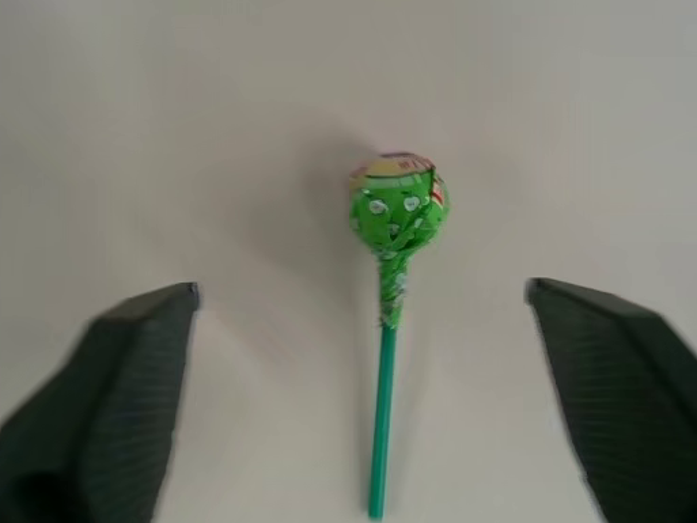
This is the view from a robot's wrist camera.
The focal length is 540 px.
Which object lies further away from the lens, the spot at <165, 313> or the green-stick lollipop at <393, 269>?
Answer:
From the camera's viewpoint, the farther of the spot at <165, 313> and the green-stick lollipop at <393, 269> is the green-stick lollipop at <393, 269>.
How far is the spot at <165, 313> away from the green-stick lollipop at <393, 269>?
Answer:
The distance from the spot at <165, 313> to the green-stick lollipop at <393, 269> is 2.3 inches.
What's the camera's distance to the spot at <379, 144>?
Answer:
The camera sees the spot at <379, 144> at a depth of 5.5 inches.
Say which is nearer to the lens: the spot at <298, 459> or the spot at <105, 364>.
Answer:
For the spot at <298, 459> versus the spot at <105, 364>, closer to the camera is the spot at <105, 364>.
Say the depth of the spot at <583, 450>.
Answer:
The estimated depth of the spot at <583, 450> from the camera is 3.3 inches.
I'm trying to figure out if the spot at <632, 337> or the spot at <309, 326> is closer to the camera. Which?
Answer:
The spot at <632, 337> and the spot at <309, 326> differ in depth, and the closer of them is the spot at <632, 337>.
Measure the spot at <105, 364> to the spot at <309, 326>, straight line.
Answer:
The Euclidean distance from the spot at <105, 364> to the spot at <309, 326> measures 3.0 inches.
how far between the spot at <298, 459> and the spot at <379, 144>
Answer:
The estimated distance from the spot at <379, 144> to the spot at <298, 459> is 3.4 inches.
